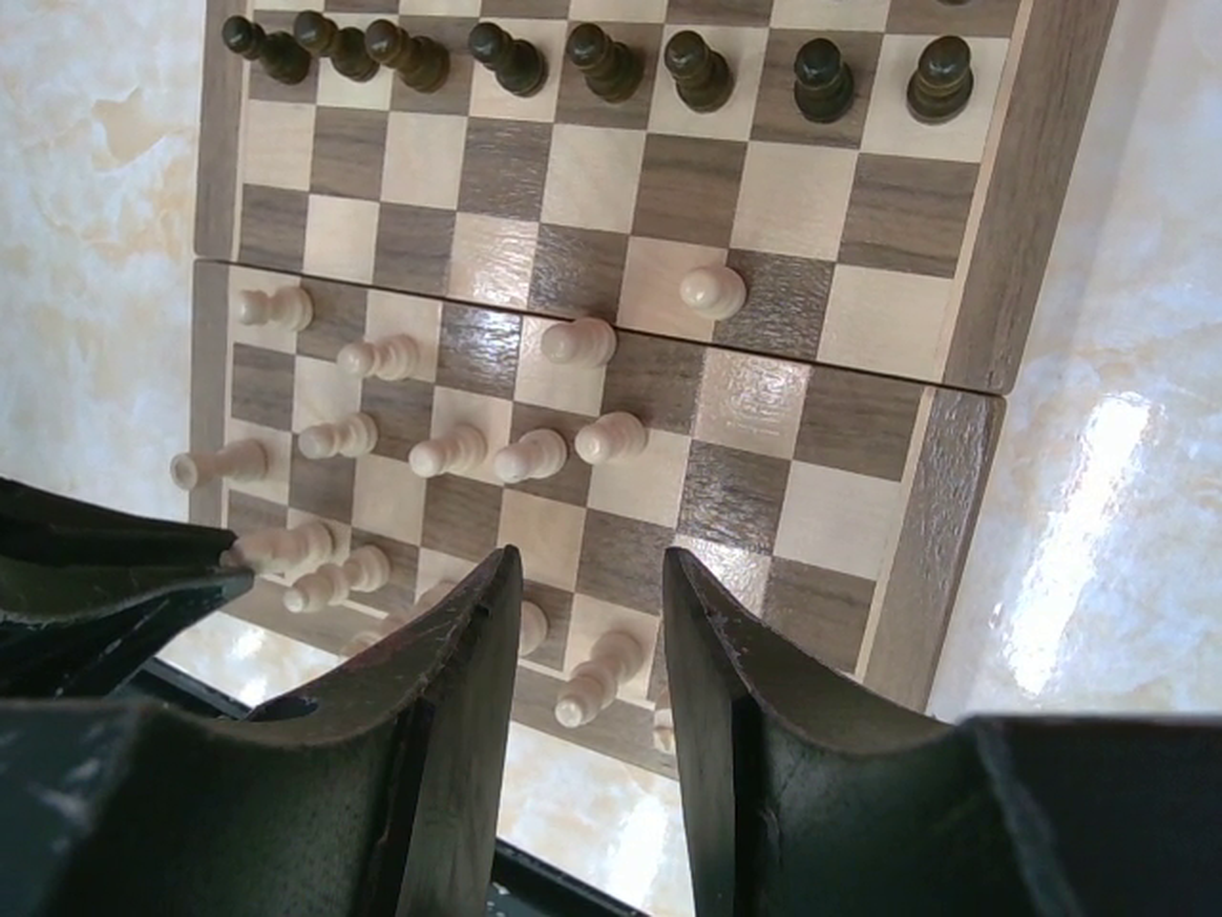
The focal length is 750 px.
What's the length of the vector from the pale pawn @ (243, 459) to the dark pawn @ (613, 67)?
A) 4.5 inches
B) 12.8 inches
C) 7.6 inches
C) 7.6 inches
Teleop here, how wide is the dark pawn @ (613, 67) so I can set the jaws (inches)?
0.5 inches
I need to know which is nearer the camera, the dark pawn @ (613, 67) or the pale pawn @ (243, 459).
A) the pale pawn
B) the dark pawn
B) the dark pawn
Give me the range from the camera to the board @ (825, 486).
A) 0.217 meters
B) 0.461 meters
A) 0.217 meters
